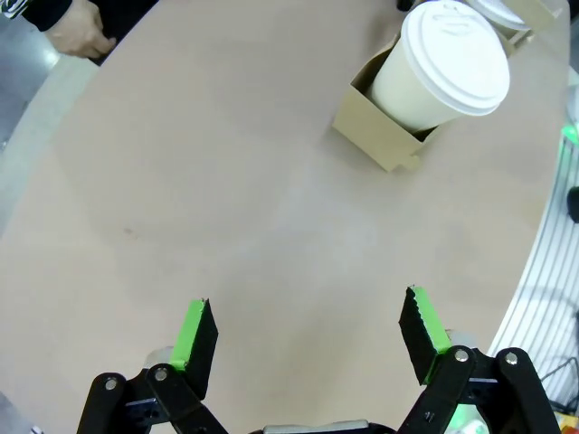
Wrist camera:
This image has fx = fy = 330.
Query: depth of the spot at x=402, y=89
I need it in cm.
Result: Depth: 21.5 cm.
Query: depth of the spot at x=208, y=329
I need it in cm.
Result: Depth: 12.6 cm.
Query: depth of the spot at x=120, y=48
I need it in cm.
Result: Depth: 35.1 cm.
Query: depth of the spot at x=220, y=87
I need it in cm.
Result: Depth: 34.9 cm.
